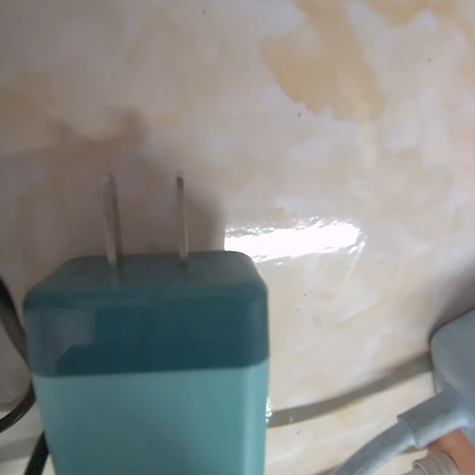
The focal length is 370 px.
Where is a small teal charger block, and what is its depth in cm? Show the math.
Position in the image: (145, 337)
Edges: (36, 393), (267, 383)
Size in the image = √((267 - 36)² + (393 - 383)²) = 231 px
Physical size ≈ 3.8 cm
Distance = focal length × physical size / size in the image = 370 × 3.8 / 231 = 6.1 cm
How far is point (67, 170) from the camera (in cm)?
6.9
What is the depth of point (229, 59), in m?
0.066
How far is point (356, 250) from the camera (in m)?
0.093
